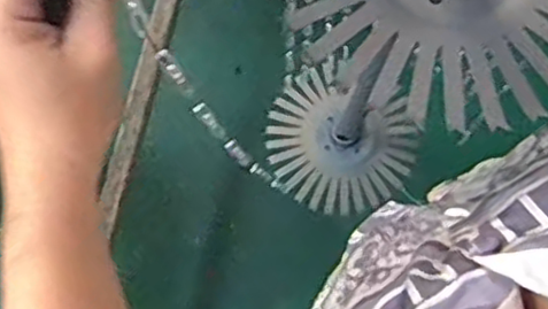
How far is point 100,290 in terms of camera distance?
1.197 ft

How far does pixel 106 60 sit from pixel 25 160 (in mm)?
55

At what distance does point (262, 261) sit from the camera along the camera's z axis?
141.5cm

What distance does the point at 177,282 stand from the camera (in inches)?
52.67

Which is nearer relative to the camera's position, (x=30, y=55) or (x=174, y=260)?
(x=30, y=55)

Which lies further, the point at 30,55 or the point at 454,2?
the point at 454,2

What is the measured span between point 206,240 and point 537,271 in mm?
1101

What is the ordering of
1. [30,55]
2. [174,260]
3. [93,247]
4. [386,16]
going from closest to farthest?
[30,55], [93,247], [386,16], [174,260]

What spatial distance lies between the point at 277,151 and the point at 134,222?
393 millimetres

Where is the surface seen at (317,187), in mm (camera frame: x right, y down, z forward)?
(59, 45, 1037)

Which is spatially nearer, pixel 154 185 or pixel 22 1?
pixel 22 1

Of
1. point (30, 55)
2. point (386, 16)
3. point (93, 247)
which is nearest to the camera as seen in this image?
point (30, 55)

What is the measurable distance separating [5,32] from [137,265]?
1.04 metres

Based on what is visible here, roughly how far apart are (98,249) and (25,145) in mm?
63

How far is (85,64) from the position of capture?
0.33 metres

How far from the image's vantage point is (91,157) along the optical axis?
13.48 inches

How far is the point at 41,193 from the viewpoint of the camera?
338mm

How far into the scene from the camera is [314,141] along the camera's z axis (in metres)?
1.04

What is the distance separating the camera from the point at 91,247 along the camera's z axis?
0.36 m

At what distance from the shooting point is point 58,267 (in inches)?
13.57

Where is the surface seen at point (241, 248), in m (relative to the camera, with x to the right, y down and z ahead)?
(-0.058, 0.170, 1.403)

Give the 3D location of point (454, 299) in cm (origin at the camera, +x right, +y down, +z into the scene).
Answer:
(7.3, 5.9, 31.3)

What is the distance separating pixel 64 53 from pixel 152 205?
1.03 meters
